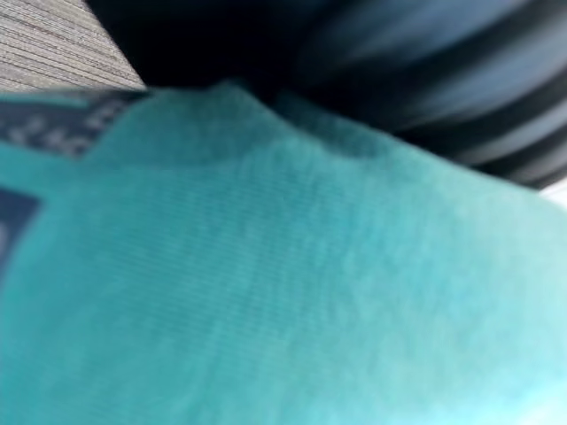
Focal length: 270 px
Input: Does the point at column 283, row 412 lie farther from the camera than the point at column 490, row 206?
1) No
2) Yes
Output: 1
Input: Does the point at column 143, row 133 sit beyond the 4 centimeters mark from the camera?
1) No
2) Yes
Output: 2
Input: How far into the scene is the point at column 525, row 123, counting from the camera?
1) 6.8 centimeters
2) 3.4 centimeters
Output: 1
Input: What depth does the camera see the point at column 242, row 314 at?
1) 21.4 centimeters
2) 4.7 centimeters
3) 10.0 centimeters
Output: 2
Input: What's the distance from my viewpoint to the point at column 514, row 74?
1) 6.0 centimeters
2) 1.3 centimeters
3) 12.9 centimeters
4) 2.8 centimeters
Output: 1
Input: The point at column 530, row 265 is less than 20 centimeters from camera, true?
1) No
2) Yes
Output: 2
